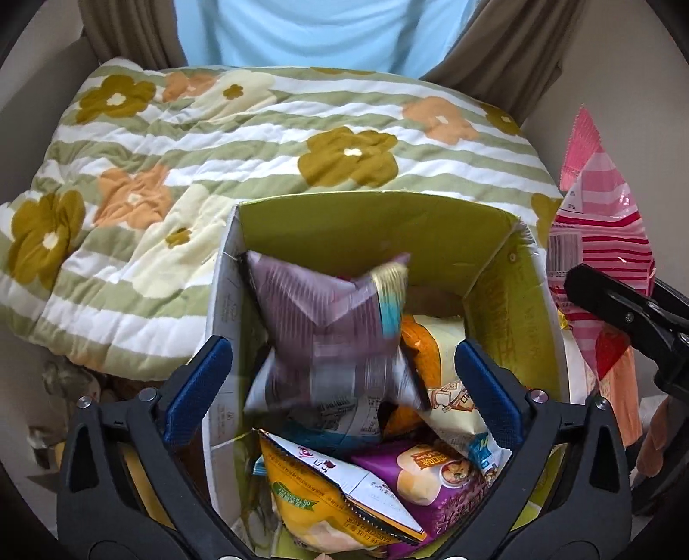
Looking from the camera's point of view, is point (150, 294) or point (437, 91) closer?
point (150, 294)

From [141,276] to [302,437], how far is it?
0.49 meters

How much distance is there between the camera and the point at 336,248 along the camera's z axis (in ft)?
0.74

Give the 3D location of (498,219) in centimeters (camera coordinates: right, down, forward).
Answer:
(14.3, -4.4, 21.5)

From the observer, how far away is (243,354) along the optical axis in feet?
0.57

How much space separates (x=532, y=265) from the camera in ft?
0.65

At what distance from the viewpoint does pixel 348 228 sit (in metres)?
0.21

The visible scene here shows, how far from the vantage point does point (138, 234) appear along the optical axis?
18.63 inches

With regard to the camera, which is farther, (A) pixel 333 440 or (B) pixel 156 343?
(B) pixel 156 343

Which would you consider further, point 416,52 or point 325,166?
point 416,52

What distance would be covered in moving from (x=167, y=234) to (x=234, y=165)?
0.24 meters

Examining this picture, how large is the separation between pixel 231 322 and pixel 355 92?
0.92 m

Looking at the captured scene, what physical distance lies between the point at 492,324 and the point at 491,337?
0.046 ft

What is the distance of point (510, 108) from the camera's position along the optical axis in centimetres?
102.3

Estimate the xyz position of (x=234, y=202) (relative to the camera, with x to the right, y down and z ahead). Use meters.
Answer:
(-0.248, -0.145, 0.546)

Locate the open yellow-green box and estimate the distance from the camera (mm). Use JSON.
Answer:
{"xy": [370, 219], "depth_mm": 212}

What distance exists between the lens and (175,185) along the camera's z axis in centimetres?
54.7

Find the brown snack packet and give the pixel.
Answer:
[332, 327]

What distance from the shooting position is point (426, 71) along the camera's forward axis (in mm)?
987
